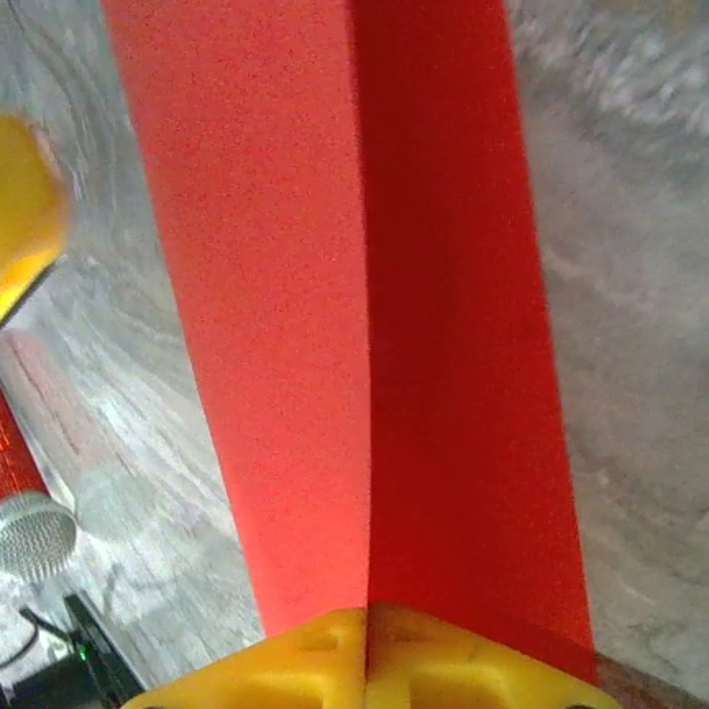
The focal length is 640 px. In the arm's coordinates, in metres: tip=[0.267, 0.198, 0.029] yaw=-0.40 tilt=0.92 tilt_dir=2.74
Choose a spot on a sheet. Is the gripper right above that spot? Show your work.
Sheet: at (327, 296)
Going straight down, the gripper lands at: (405, 614)
Error right in the picture ≈ -0.025 m
Error up in the picture ≈ 0.044 m
Picture right, in the arm's axes = (cos(yaw), sin(yaw)) = (cos(-0.40), sin(-0.40)) = (0.921, -0.389)
Picture up, in the arm's axes = (-sin(yaw), cos(yaw)) = (0.389, 0.921)
Move = error right · picture right + error up · picture up = -0.025 · (0.921, -0.389) + 0.044 · (0.389, 0.921) = (-0.006, 0.050) m
New position = tip + move = (0.267, 0.198) + (-0.006, 0.050) = (0.261, 0.248) m
Distance to move = √((-0.006)² + 0.050²) = 0.050 m
Lined up (within 0.02 m)? 0.050 ≥ 0.02, so no
